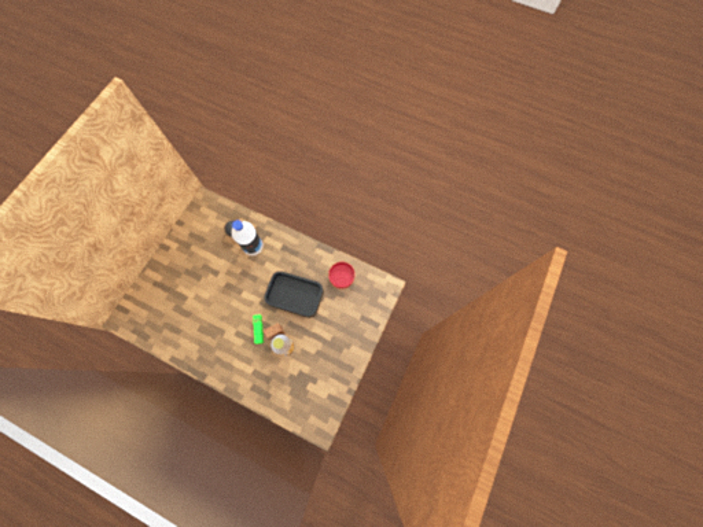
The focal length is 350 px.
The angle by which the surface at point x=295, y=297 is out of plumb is 90 degrees.
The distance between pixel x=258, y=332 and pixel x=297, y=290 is 17.8 cm.
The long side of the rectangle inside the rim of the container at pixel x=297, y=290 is 15.7 cm.
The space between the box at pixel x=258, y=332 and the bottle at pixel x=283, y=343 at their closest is 4.3 cm.
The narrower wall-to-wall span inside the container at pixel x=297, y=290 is 9.9 cm.
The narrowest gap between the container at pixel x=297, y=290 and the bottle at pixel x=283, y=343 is 7.8 cm.
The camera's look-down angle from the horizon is 72 degrees.
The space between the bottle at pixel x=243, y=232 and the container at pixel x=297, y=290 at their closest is 10.4 cm.
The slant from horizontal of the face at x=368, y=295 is 0 degrees.
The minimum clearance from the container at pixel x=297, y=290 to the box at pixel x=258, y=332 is 3.9 cm.
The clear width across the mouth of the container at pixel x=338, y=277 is 8.2 cm.
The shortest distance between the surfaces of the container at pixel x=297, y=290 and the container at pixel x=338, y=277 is 3.1 cm.
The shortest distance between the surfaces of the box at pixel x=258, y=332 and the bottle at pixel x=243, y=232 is 21.1 cm.
